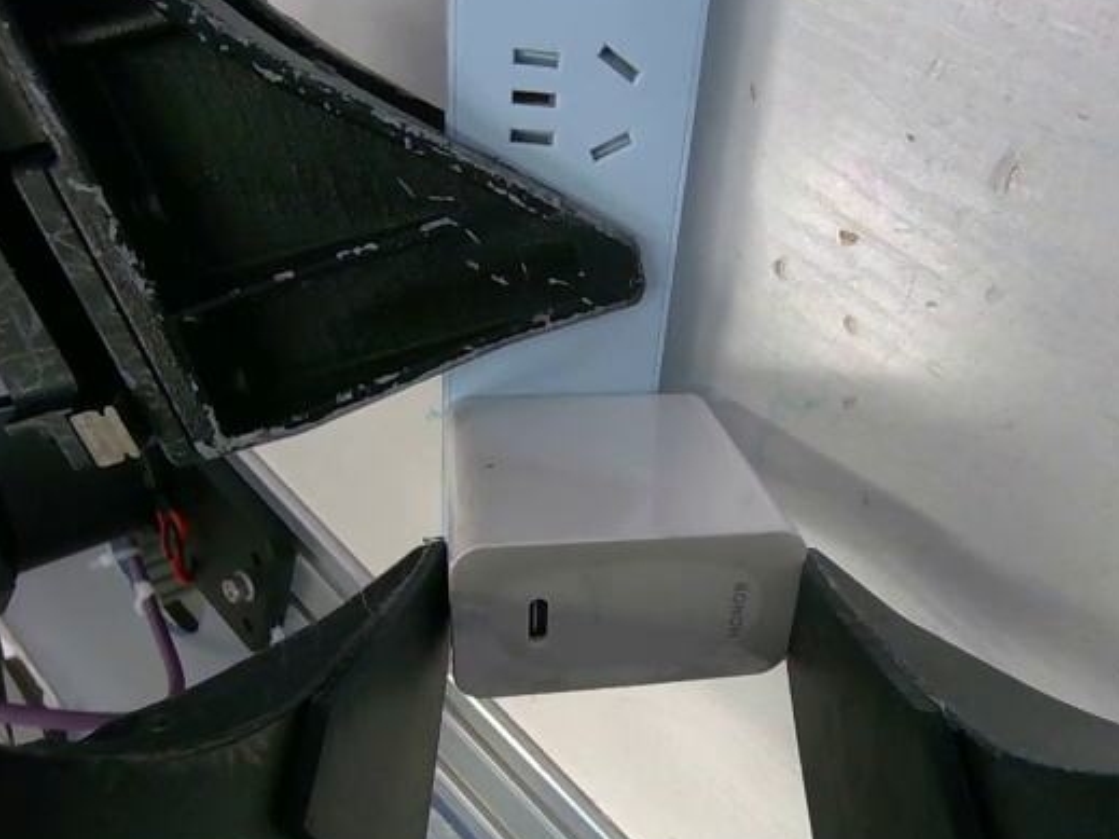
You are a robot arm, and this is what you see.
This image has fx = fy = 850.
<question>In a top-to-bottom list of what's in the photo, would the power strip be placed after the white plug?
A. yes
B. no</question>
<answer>B</answer>
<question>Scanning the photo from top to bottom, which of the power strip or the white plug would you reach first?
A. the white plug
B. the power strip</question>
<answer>B</answer>
